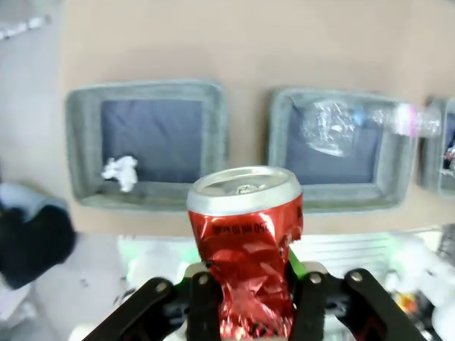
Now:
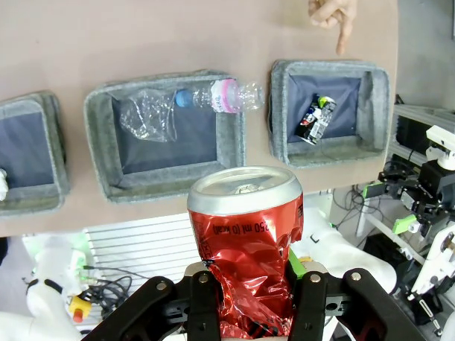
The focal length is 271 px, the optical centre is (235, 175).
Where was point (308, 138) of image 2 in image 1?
[451, 171]
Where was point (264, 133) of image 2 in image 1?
[416, 163]
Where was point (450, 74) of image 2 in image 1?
out of view
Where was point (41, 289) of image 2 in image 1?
hidden
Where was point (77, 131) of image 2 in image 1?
[240, 130]
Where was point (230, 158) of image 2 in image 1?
[388, 183]
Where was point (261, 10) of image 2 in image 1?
[421, 44]
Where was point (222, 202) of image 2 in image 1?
moved
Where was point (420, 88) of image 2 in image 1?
out of view
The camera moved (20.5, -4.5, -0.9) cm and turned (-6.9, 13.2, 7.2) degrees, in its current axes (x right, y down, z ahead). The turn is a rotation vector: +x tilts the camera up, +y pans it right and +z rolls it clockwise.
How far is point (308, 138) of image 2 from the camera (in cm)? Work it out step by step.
In image 1: (451, 171)
Lens distortion: too large to triangulate
Estimated depth ~ 58.3 cm
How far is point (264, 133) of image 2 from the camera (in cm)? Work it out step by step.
In image 1: (416, 163)
Lens distortion: too large to triangulate
Estimated depth ~ 60.4 cm
